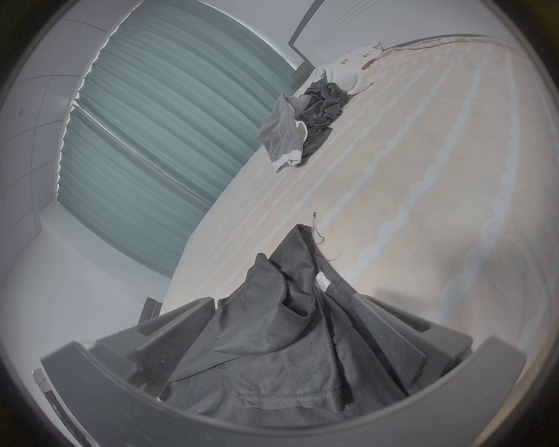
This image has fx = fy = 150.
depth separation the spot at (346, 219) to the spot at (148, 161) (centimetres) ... 106.5
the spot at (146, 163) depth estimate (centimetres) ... 123.5
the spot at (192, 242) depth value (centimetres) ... 105.2
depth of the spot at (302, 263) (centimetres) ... 16.9
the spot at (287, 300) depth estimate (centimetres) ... 14.4
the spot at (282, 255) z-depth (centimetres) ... 19.5
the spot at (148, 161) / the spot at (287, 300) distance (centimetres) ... 193.6
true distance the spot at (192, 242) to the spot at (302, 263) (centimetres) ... 112.3
